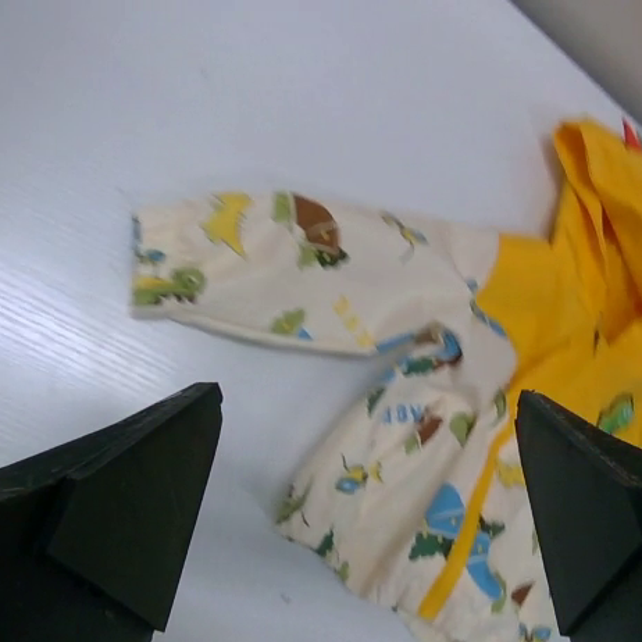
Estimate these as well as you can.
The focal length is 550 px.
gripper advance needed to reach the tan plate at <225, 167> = no tan plate in view
the yellow strip at <478, 521> L-R distance from jaws = right 3 inches
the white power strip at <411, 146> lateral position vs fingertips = not in the image
